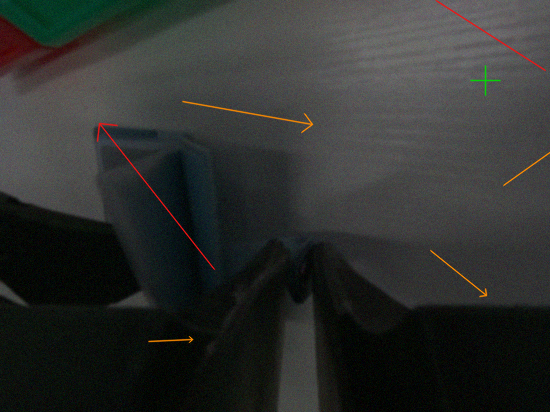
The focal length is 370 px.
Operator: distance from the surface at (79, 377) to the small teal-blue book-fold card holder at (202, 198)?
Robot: 16.0 cm
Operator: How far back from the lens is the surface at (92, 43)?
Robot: 23.1 cm
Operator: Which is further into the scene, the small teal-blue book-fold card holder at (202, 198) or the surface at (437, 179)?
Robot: the small teal-blue book-fold card holder at (202, 198)
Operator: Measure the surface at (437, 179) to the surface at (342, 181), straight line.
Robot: 3.9 cm
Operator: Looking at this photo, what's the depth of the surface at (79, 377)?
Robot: 3.1 cm
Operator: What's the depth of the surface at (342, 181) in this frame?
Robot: 15.7 cm
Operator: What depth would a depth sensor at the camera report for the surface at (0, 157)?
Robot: 34.8 cm
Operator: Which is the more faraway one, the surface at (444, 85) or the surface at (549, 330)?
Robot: the surface at (444, 85)
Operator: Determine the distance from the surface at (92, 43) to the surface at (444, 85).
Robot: 20.8 cm
